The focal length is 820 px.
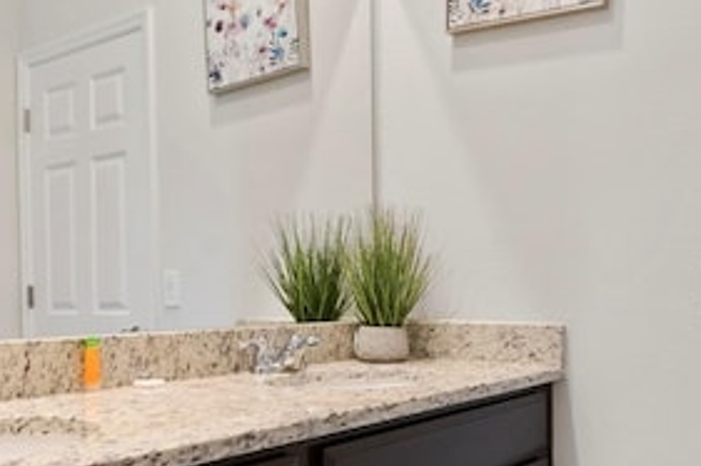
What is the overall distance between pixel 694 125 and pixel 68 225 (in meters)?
1.31

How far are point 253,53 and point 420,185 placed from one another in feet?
1.76

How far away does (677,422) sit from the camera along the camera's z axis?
1736 mm

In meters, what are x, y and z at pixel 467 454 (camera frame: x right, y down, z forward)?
(0.23, 0.44, 1.59)

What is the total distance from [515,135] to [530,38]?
0.24 meters

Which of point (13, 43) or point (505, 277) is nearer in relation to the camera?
point (13, 43)

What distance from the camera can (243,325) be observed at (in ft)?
6.52

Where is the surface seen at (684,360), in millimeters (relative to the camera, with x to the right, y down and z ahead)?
(736, 280, 1730)

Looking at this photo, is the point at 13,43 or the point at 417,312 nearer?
the point at 13,43

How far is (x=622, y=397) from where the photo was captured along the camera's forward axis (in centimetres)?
182

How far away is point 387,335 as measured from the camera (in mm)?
2053

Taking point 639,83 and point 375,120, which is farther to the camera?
point 375,120

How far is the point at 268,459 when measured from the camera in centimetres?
118

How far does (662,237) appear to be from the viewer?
177 cm

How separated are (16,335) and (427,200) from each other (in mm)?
1061

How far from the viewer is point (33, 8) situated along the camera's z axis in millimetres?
1604

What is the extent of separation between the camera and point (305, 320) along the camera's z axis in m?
2.15

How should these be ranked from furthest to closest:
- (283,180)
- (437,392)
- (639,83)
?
(283,180) → (639,83) → (437,392)

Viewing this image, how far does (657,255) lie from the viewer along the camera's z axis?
5.83 feet

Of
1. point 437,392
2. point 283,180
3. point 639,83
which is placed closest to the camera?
point 437,392

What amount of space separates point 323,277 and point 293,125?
403 millimetres

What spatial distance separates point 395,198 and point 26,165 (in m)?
0.97

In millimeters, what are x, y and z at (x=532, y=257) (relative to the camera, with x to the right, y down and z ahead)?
(448, 62, 1971)
